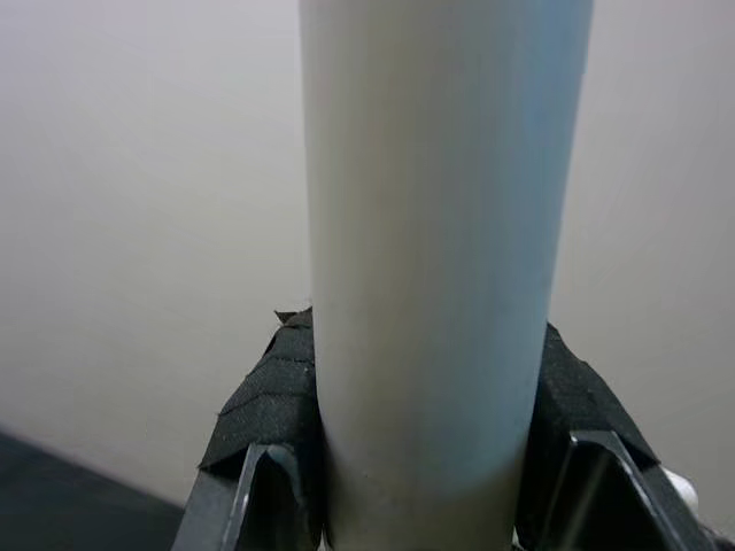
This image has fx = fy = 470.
<question>Work out how far the spot at pixel 293,390 is from the spot at pixel 417,216.
[A] 1.8in [B] 0.8in [C] 1.2in [D] 0.6in</question>
<answer>C</answer>
<question>What's the camera's distance to the spot at pixel 319,299?
[A] 2.4in [B] 4.4in</question>
<answer>A</answer>
<question>Depth reading at the spot at pixel 389,447?
[A] 1.4in [B] 2.4in [C] 4.0in</question>
<answer>B</answer>
<question>depth of the spot at pixel 546,474
[A] 1.4in [B] 2.5in</question>
<answer>B</answer>
<question>Are the camera and the spot at pixel 293,390 separated by more than 1in?
[A] Yes [B] No</question>
<answer>A</answer>
<question>depth of the spot at pixel 417,216
[A] 2.1in [B] 1.0in</question>
<answer>A</answer>
<question>Tell me the distance from the viewpoint to the spot at pixel 492,308.
[A] 2.2in [B] 4.7in</question>
<answer>A</answer>
